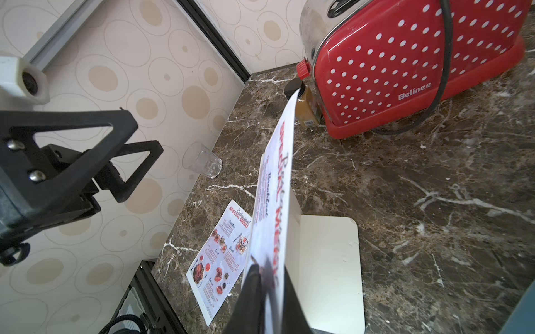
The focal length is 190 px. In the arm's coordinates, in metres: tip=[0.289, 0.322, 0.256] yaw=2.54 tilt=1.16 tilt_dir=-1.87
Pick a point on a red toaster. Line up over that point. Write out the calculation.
Red toaster: pixel (374, 61)
Spot straight below the gripper: (365, 293)
Offset right in the image: about 0.103 m
Offset up in the image: about 0.238 m
Image right, in the arm's axes = (cos(yaw), sin(yaw)) = (cos(2.54), sin(2.54)) = (-0.824, 0.566)
Image up, in the arm's axes = (-sin(yaw), cos(yaw)) = (-0.566, -0.824)
Move = offset right * image right + offset up * image up = 0.103 * (-0.824, 0.566) + 0.238 * (-0.566, -0.824) = (-0.220, -0.138) m
New position = tip + move = (0.289, 0.322) + (-0.220, -0.138) = (0.069, 0.184) m
Distance to move = sqrt((-0.220)^2 + (-0.138)^2) = 0.260 m
Already lined up (within 0.02 m)? 0.260 >= 0.02, so no
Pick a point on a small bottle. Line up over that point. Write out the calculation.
Small bottle: pixel (307, 107)
Spot straight below the gripper: (365, 293)
Offset right in the image: about -0.015 m
Offset up in the image: about 0.303 m
Image right, in the arm's axes = (cos(yaw), sin(yaw)) = (cos(2.54), sin(2.54)) = (-0.824, 0.566)
Image up, in the arm's axes = (-sin(yaw), cos(yaw)) = (-0.566, -0.824)
Move = offset right * image right + offset up * image up = -0.015 * (-0.824, 0.566) + 0.303 * (-0.566, -0.824) = (-0.159, -0.258) m
New position = tip + move = (0.289, 0.322) + (-0.159, -0.258) = (0.130, 0.064) m
Distance to move = sqrt((-0.159)^2 + (-0.258)^2) = 0.303 m
Already lined up (within 0.02 m)? 0.303 >= 0.02, so no
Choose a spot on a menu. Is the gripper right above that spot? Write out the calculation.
Menu: pixel (216, 268)
Spot straight below the gripper: (365, 293)
Offset right in the image: about -0.301 m
Offset up in the image: about 0.049 m
Image right, in the arm's axes = (cos(yaw), sin(yaw)) = (cos(2.54), sin(2.54)) = (-0.824, 0.566)
Image up, in the arm's axes = (-sin(yaw), cos(yaw)) = (-0.566, -0.824)
Move = offset right * image right + offset up * image up = -0.301 * (-0.824, 0.566) + 0.049 * (-0.566, -0.824) = (0.220, -0.211) m
New position = tip + move = (0.289, 0.322) + (0.220, -0.211) = (0.509, 0.111) m
Distance to move = sqrt(0.220^2 + (-0.211)^2) = 0.305 m
Lined up (within 0.02 m)? 0.305 >= 0.02, so no
